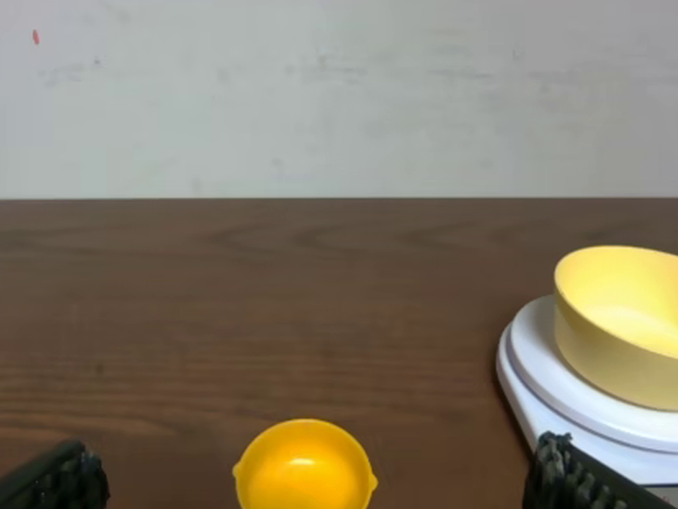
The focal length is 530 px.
forward gap from the jaw tips along the tool axis to the bright yellow scoop at pixel (307, 481):
129 millimetres
Image-frame vertical shift to point the jaws at the bright yellow scoop at pixel (307, 481):
Down
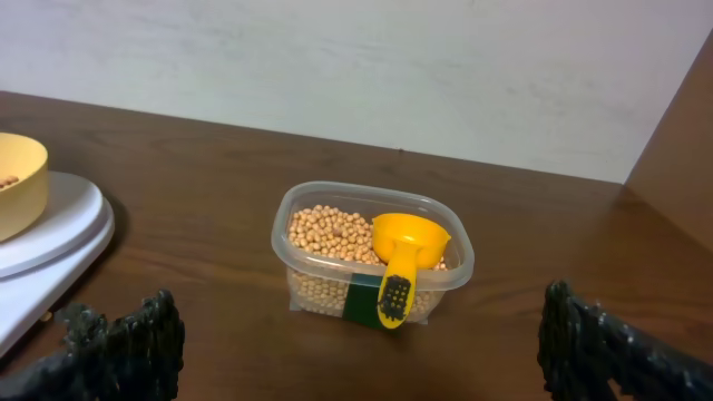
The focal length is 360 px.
forward gap from the jaw tips along the tool axis to the yellow bowl at pixel (23, 152):
216 millimetres
